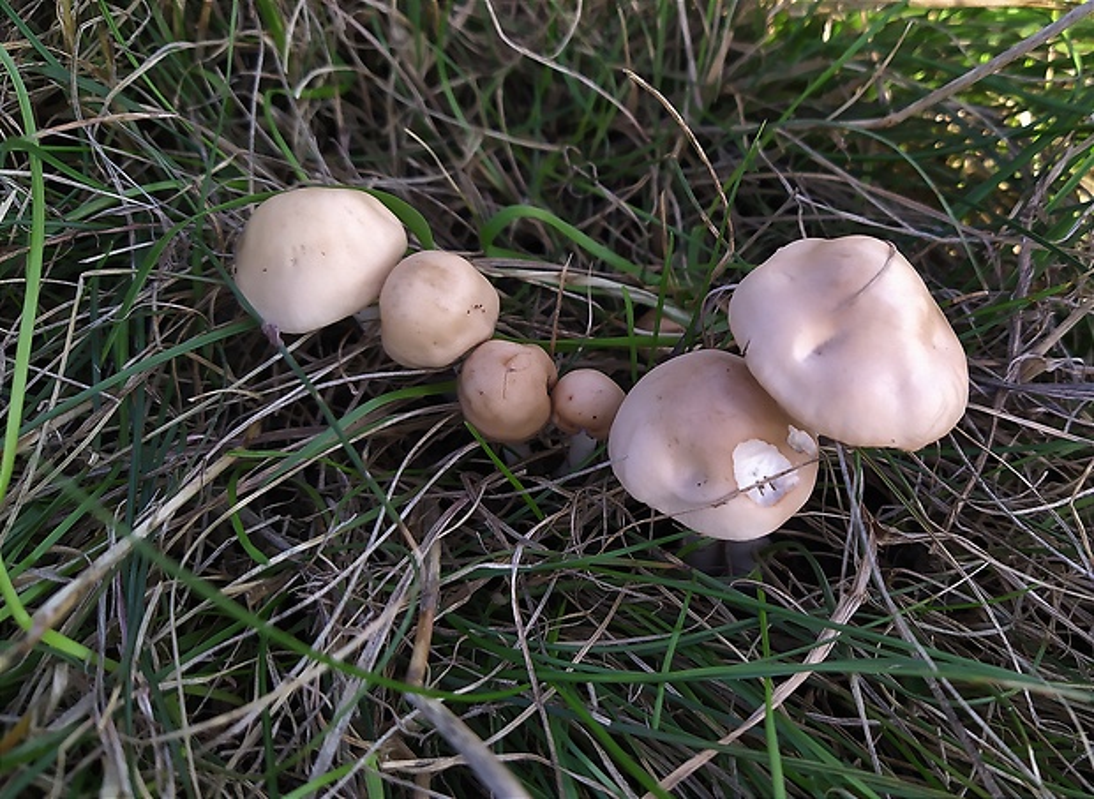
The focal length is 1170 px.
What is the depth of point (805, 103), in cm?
33.4
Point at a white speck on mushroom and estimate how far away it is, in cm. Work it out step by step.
Location: (763, 471)
Opposite edges: (740, 443), (782, 496)
Size in the image = √((782 - 740)² + (496 - 443)²) = 68 px
Actual size ≈ 1.3 cm
Distance from the camera = focal length × actual size / size in the image = 1170 × 1.3 / 68 = 22.4 cm
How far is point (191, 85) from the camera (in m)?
0.30
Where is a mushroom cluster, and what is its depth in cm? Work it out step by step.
Location: (685, 406)
Opposite edges: (235, 274), (960, 417)
Size in the image = √((960 - 235)² + (417 - 274)²) = 739 px
Actual size ≈ 14.4 cm
Distance from the camera = focal length × actual size / size in the image = 1170 × 14.4 / 739 = 22.8 cm
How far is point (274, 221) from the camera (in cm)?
24.2
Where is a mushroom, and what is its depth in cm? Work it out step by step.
Location: (851, 343)
Opposite edges: (754, 270), (957, 422)
Size in the image = √((957 - 754)² + (422 - 270)²) = 254 px
Actual size ≈ 4.6 cm
Distance from the camera = focal length × actual size / size in the image = 1170 × 4.6 / 254 = 21.2 cm
